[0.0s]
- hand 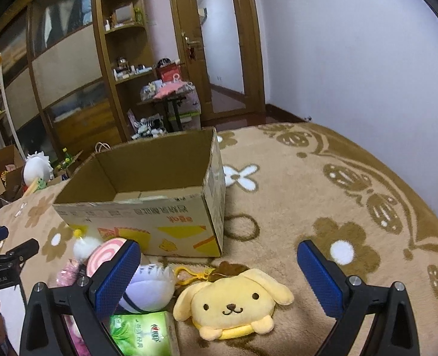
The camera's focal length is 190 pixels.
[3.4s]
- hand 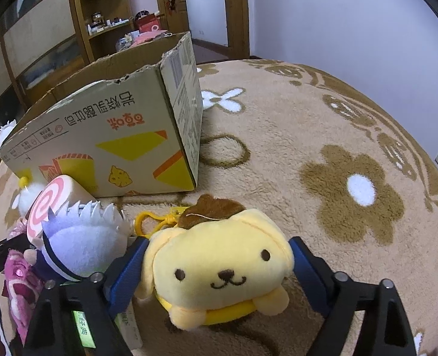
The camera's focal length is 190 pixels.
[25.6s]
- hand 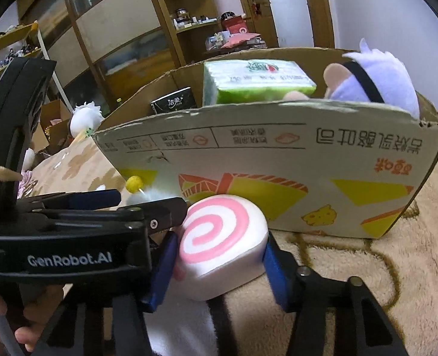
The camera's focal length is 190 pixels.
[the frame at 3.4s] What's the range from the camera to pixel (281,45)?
Pixel (281,45) sits about 1344 millimetres away.
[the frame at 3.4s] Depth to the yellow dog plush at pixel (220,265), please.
It's 75 millimetres away.
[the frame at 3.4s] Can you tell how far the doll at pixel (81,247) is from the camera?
84 millimetres from the camera.
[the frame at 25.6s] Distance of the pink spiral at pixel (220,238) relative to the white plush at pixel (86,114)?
I'd say 1122 millimetres.
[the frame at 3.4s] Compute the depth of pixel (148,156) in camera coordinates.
Close to 128 millimetres.
